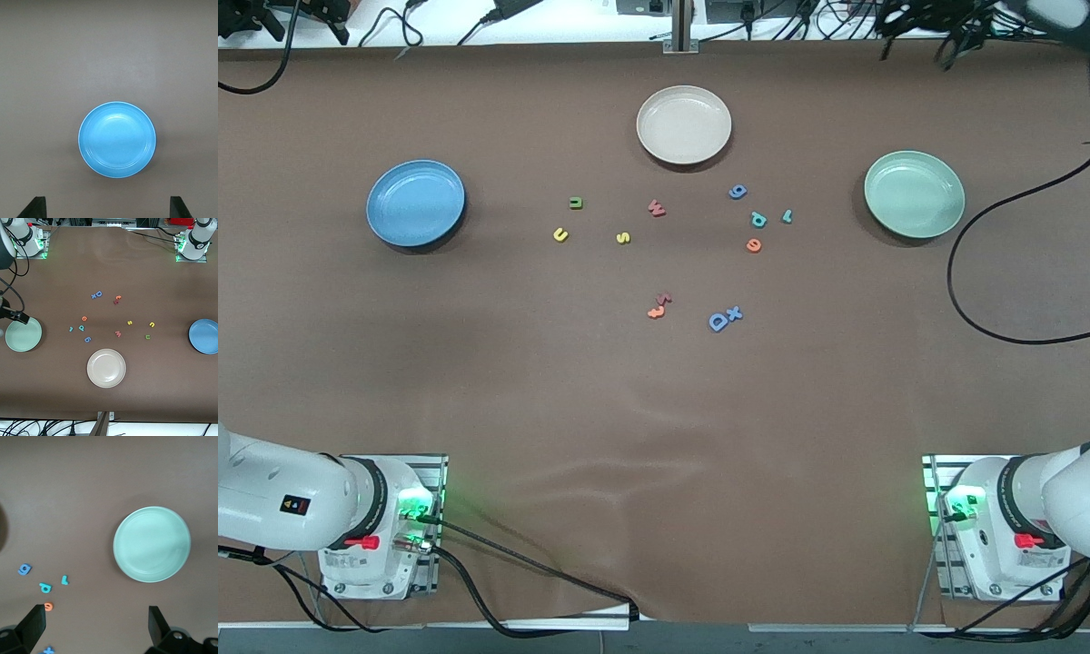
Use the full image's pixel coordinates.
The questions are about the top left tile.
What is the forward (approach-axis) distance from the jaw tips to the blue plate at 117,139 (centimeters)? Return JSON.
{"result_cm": 39.0}

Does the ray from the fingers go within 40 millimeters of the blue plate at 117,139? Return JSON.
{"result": true}

